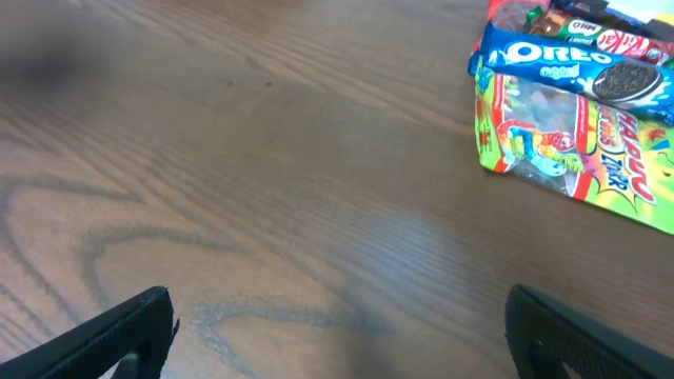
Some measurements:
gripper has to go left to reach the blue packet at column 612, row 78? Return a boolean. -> false
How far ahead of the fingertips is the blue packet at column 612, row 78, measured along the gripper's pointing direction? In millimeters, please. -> 244
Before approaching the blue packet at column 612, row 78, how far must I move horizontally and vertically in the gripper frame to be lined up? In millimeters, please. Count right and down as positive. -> [246, -35]
